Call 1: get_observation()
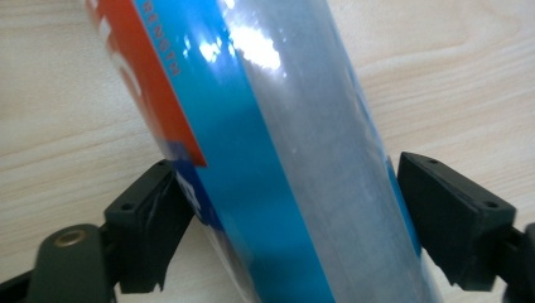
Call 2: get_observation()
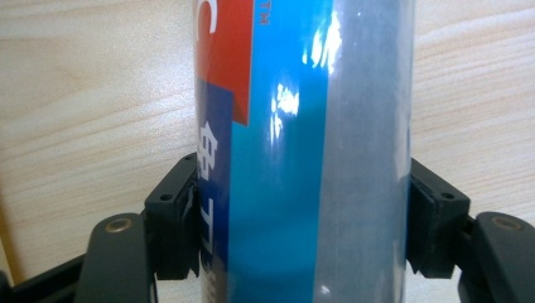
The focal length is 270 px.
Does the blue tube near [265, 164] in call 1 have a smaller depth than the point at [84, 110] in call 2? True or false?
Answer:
true
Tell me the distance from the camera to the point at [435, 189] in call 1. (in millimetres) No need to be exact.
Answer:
76
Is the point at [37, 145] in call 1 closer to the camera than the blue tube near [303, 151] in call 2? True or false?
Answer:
false
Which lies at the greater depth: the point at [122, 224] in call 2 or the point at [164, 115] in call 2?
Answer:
point at [164, 115] in call 2
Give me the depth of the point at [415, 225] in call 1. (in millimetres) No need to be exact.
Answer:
84
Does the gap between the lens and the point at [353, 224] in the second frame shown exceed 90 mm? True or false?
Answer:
false
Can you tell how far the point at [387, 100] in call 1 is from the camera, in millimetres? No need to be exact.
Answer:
124
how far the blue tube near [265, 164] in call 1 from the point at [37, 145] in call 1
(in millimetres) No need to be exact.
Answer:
93
